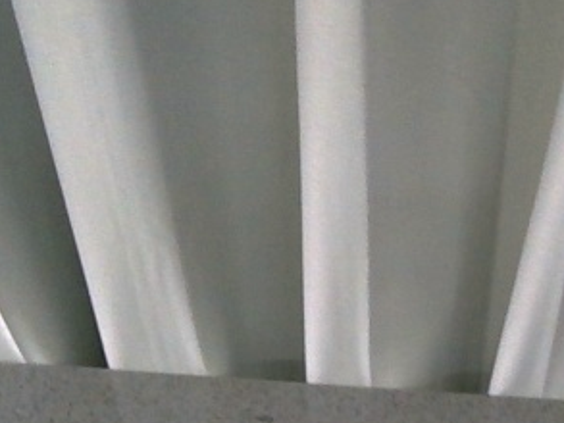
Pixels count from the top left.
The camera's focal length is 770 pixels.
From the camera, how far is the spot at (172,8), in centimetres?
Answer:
44.3 centimetres
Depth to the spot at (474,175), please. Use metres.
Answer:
0.472 metres
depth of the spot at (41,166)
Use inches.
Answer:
21.2 inches
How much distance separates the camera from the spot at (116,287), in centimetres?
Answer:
53.9 centimetres
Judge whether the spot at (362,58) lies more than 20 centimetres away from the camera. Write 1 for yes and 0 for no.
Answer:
1
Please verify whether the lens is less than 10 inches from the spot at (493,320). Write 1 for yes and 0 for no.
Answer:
0
